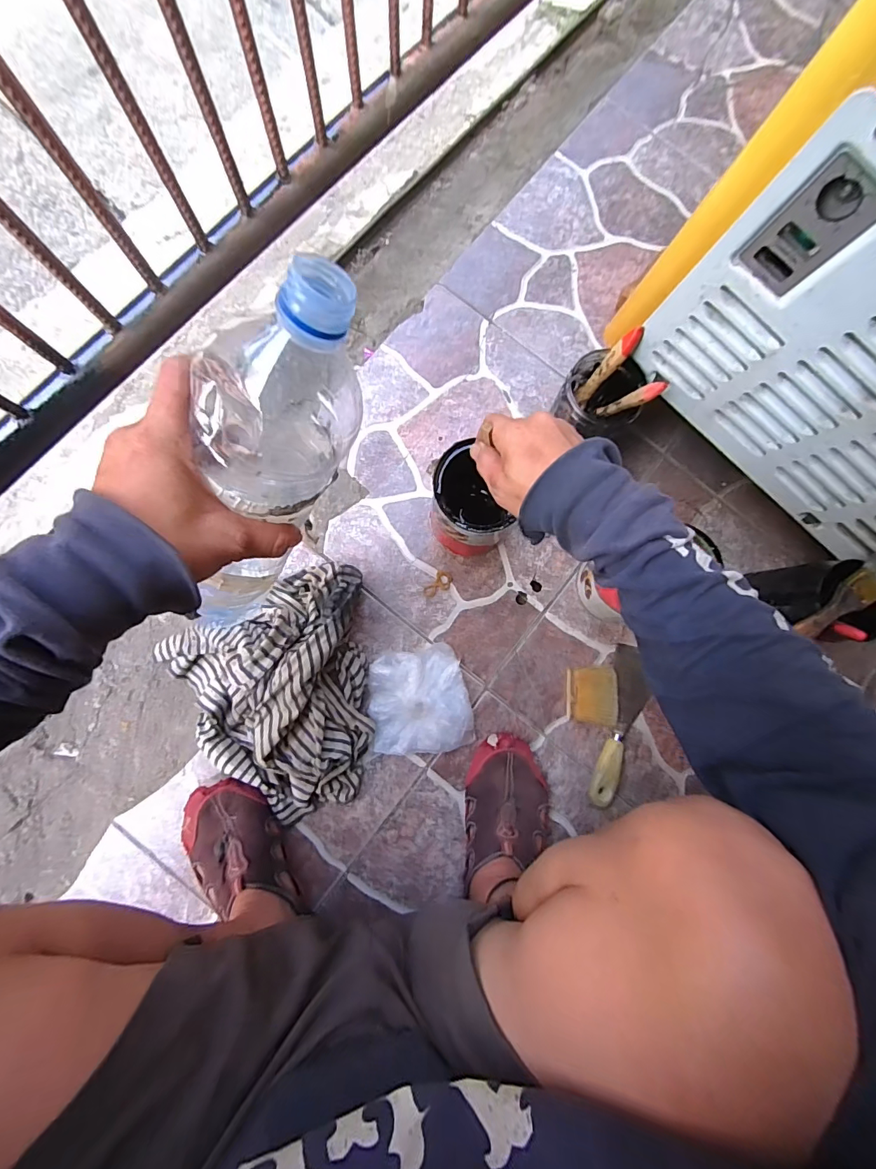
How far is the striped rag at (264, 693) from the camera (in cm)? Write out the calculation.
Endpoints: (260, 604), (355, 798)
Physical size: about 24.4 cm
Apparent size = sqrt((355 - 260)^2 + (798 - 604)^2) = 216 px
Focal length: about 440 px
Depth = focal length * physical size / apparent size = 440 * 24.4 / 216 = 49.7 cm
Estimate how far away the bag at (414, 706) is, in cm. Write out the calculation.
Endpoints: (431, 644), (430, 754)
Physical size: about 13.2 cm
Apparent size = sqrt((431 - 430)^2 + (754 - 644)^2) = 110 px
Depth = focal length * physical size / apparent size = 440 * 13.2 / 110 = 52.8 cm
